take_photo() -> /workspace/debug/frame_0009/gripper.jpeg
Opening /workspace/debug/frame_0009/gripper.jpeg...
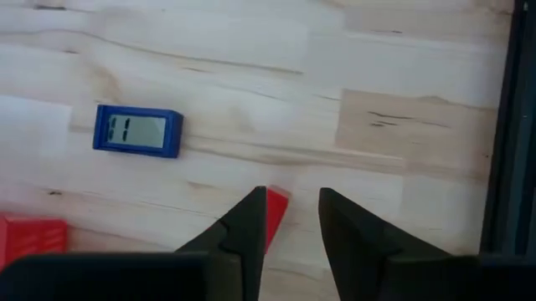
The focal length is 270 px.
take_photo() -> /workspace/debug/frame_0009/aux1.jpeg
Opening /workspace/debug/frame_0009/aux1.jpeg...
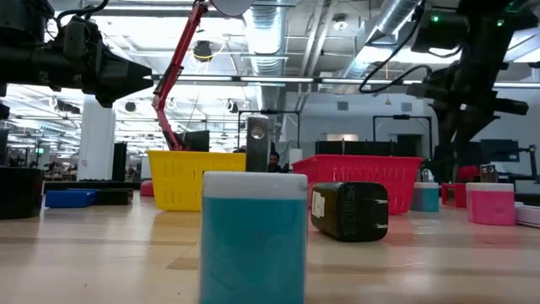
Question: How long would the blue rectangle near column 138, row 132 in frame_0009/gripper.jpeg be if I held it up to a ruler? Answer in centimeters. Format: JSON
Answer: {"value_cm": 6.4}

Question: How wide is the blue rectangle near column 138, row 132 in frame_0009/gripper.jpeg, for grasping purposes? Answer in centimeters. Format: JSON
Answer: {"value_cm": 3.4}

